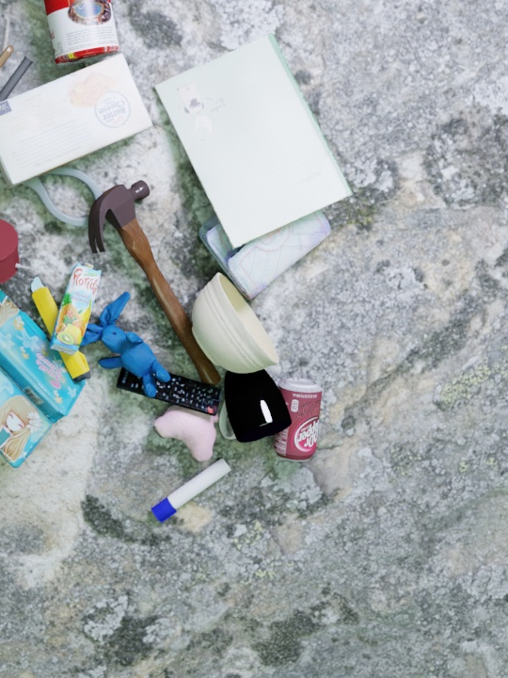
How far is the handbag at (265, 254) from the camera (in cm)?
121.8
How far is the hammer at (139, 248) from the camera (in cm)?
122.2
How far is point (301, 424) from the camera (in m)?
1.25
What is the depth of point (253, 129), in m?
1.17
